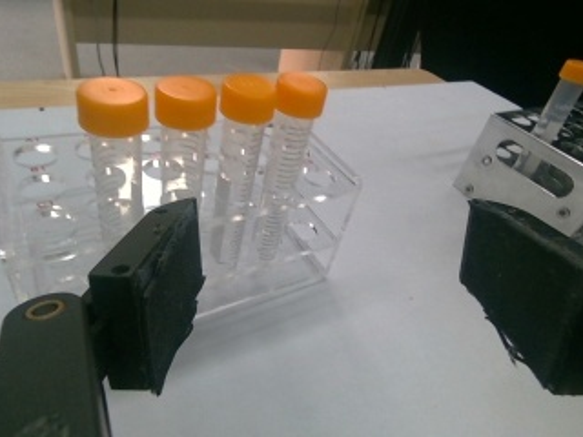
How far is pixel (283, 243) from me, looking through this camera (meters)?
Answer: 0.231 meters.
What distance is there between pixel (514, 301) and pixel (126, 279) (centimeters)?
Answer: 7.5 centimeters.
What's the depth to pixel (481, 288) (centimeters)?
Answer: 9.2 centimeters.
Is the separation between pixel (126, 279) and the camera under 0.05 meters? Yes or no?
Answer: No.
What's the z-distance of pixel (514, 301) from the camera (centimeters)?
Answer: 8.2 centimeters.
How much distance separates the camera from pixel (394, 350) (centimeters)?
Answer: 21.5 centimeters.
